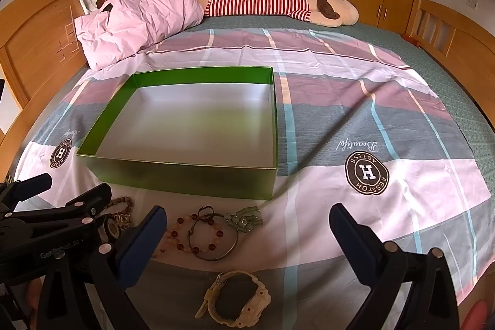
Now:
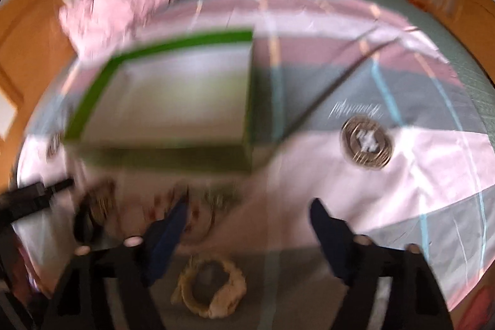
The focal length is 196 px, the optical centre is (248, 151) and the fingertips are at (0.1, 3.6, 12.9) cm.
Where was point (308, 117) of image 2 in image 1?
[318, 150]
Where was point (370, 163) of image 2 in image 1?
[371, 189]
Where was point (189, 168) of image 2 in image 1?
[213, 191]
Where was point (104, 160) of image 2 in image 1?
[120, 179]
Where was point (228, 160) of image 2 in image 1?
[253, 186]
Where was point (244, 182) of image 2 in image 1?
[265, 205]
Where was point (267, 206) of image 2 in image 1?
[285, 227]
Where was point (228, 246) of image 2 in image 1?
[251, 262]
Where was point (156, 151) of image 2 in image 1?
[179, 173]
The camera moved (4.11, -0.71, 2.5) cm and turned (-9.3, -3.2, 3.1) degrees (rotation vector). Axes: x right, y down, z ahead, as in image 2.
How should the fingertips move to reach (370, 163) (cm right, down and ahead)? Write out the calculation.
In image 1: (371, 189)
Lens distortion: too large to triangulate
Depth by eye ≈ 21.3 cm
Right of the camera ≈ 15.4 cm
Down from the camera ≈ 1.5 cm
Offset = (right, down, depth) - fingertips = (15.4, 1.5, 21.3) - (0.1, 3.6, 12.9) = (15.3, -2.1, 8.4) cm
Would closing now pinch that exact spot? no
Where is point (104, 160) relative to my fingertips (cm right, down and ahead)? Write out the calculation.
In image 1: (120, 179)
Lens distortion: too large to triangulate
Depth by eye ≈ 20.3 cm
Right of the camera ≈ -18.6 cm
Down from the camera ≈ 1.3 cm
Offset = (right, down, depth) - fingertips = (-18.6, 1.3, 20.3) - (0.1, 3.6, 12.9) = (-18.7, -2.3, 7.4) cm
Would closing now pinch that exact spot? no
